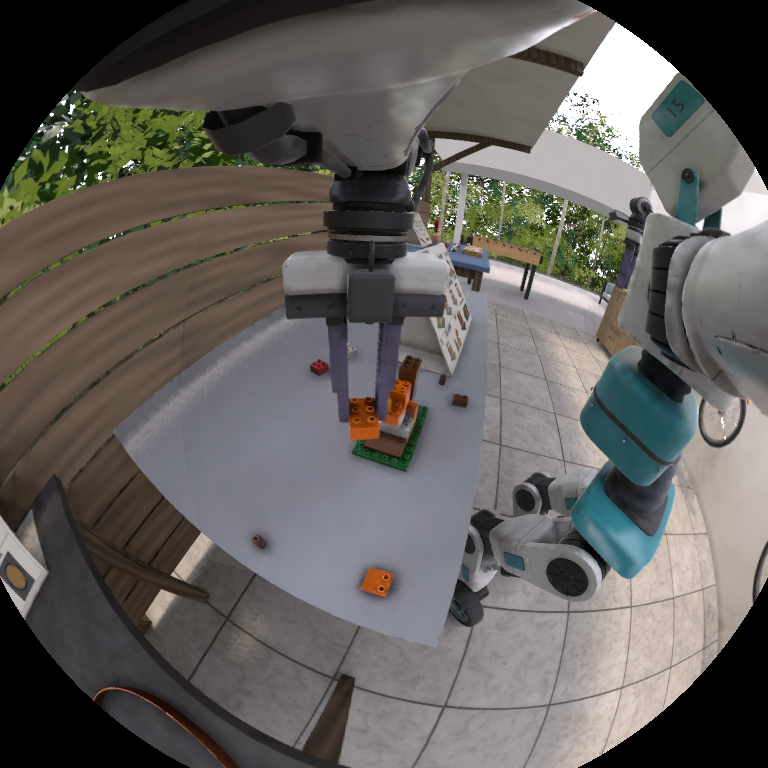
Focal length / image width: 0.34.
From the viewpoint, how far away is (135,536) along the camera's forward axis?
17.62 inches

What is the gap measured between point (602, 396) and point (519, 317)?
133.51 inches

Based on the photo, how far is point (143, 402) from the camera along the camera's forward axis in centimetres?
49.7

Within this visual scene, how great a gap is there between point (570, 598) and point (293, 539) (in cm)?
50.6

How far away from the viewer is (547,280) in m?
6.265

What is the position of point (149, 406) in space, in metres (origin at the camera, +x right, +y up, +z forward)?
(-0.573, -0.055, 0.449)

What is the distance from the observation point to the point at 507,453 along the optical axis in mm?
1342

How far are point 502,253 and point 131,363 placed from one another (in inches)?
185.19

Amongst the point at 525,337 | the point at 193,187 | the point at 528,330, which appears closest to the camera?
the point at 193,187

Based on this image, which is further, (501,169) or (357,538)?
(501,169)

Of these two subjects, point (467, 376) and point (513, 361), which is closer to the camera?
point (467, 376)

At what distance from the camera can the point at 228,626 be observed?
0.542 m

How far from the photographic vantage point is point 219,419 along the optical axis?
0.451m

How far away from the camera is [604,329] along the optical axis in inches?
104.72

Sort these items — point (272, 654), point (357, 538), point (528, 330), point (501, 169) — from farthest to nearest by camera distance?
point (501, 169)
point (528, 330)
point (272, 654)
point (357, 538)

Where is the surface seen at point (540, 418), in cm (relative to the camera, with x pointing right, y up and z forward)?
(110.1, -24.3, 158.6)

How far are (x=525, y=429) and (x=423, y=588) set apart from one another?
152.1cm

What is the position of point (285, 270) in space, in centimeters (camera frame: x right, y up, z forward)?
(-7.1, 8.2, 16.6)

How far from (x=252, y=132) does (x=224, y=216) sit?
87.4 centimetres

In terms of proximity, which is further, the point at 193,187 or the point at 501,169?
the point at 501,169

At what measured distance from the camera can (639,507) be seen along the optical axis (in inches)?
9.83

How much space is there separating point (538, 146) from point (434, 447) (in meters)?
4.128

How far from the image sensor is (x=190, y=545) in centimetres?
69.2
